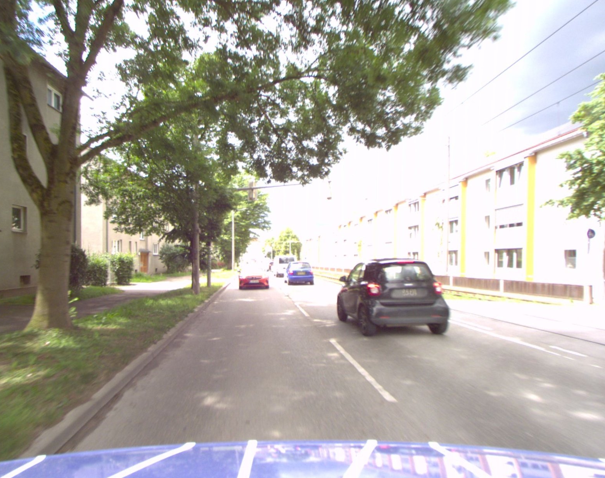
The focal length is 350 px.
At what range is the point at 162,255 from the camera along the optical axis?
3350cm

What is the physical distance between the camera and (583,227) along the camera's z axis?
20.2 metres

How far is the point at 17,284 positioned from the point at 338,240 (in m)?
62.1

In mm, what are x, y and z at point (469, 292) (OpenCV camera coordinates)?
(7857, 2693, 18244)

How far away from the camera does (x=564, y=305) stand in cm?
1405

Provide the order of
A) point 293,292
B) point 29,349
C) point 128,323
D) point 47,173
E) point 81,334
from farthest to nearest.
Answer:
point 293,292, point 128,323, point 81,334, point 47,173, point 29,349

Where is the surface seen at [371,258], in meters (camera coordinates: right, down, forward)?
(9.08, 2.94, 50.76)

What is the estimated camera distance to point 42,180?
5.54 meters

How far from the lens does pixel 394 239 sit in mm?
42980

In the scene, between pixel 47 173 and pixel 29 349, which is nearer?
pixel 29 349

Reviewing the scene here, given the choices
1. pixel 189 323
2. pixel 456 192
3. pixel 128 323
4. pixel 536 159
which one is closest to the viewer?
pixel 128 323

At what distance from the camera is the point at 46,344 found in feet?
16.8

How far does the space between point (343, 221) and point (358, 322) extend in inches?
2542

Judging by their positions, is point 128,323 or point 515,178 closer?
point 128,323

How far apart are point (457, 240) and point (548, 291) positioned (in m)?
15.9

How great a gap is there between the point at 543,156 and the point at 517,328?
59.1 feet

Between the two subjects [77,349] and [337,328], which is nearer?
[77,349]

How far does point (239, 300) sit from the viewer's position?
47.9ft

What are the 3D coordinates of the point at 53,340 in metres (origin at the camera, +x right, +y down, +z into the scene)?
(-4.18, 1.70, 5.27)

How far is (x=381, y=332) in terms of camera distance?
632 centimetres

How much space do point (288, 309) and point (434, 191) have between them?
89.8 feet

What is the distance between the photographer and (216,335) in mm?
7764

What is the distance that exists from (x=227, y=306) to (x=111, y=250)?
17.1 meters
